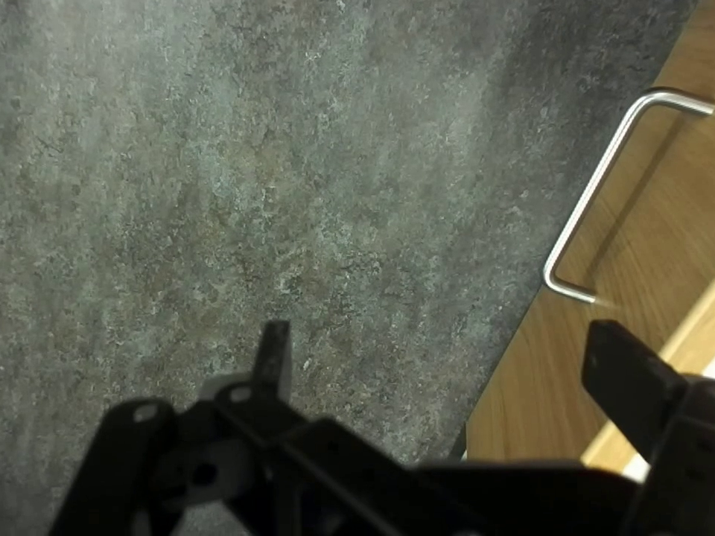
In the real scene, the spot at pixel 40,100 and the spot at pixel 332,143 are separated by 663 mm, point to point.
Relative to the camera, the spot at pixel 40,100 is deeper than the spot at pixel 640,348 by 1027 mm.
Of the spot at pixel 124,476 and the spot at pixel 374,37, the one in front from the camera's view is the spot at pixel 124,476.
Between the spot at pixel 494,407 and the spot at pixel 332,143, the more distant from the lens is the spot at pixel 332,143.
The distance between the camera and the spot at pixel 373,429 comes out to 1414 mm.
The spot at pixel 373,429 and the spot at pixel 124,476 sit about 1381 mm from each other.
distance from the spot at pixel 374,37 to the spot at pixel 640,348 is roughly 935 mm
